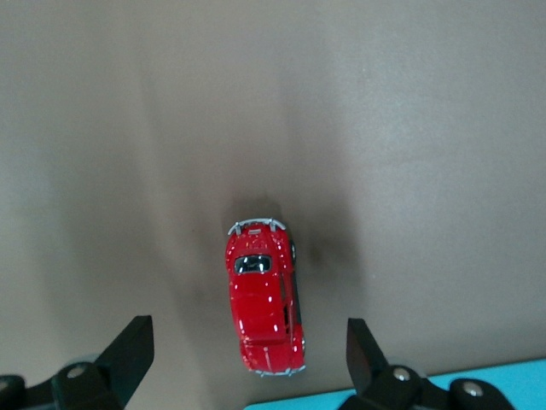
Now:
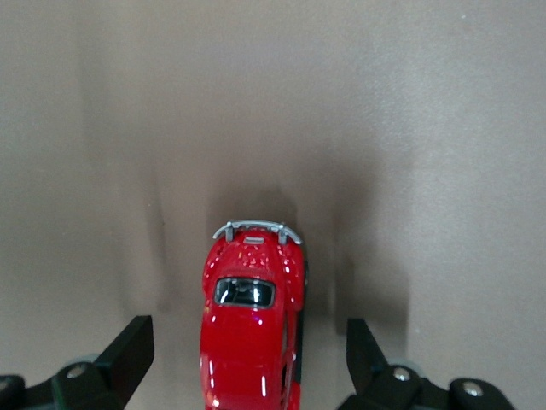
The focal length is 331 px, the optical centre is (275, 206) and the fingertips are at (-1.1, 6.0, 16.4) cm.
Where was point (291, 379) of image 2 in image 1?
[292, 319]
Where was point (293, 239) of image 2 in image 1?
[280, 227]
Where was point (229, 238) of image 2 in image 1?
[239, 233]
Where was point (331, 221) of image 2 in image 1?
[304, 211]
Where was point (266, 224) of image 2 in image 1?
[261, 220]
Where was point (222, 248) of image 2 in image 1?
[235, 240]
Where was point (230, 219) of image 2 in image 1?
[237, 220]
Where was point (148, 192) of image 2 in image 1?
[179, 211]
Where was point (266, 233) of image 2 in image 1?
[262, 225]
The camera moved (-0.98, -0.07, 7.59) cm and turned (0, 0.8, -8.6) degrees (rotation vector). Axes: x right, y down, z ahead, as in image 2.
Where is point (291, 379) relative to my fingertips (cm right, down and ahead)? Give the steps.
Same point in image 1: (292, 319)
Lens distortion: small
Without the rotation = (292, 319) rotated by (0, -0.8, 8.6) degrees = (270, 320)
Shift in y = 320 - 379 = -59 px
Pixels from centre = 320 - 206 = 114 px
Depth = (focal length * move down - pixels from centre * move ahead) / shift = (331 * (-0.07) - 114 * 7.59) / (-59) = (-23.17 - 865.26) / (-59) = -888.43 / (-59) = 15.1 cm
Right of the camera = (x - centre x) * depth / focal length = (291 - 275) * 15.1 / 331 = 0.7 cm
Down from the camera = (y - centre y) * depth / focal length = (379 - 206) * 15.1 / 331 = 7.9 cm
From the fingertips = (right, down, depth) - fingertips = (0.7, 7.9, 15.1) - (-1.1, 6.0, 16.4) = (1.8, 1.9, -1.3) cm
Between the fingers? no
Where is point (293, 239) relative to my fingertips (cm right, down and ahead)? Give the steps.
Same point in image 1: (280, 227)
Lens distortion: small
Without the rotation = (280, 227) rotated by (0, -0.8, 8.6) degrees = (272, 227)
Shift in x = 272 - 293 = -21 px
Pixels from centre = 272 - 275 = -3 px
Depth = (focal length * move right - pixels from centre * move ahead) / shift = (331 * (-0.98) - (-3) * 7.59) / (-21) = (-324.38 - (-22.77)) / (-21) = -301.61 / (-21) = 14.4 cm
Right of the camera = (x - centre x) * depth / focal length = (293 - 275) * 14.4 / 331 = 0.8 cm
Down from the camera = (y - centre y) * depth / focal length = (239 - 206) * 14.4 / 331 = 1.4 cm
From the fingertips = (right, down, depth) - fingertips = (0.8, 1.4, 14.4) - (-1.1, 6.0, 16.4) = (1.9, -4.6, -2.0) cm
Between the fingers? no
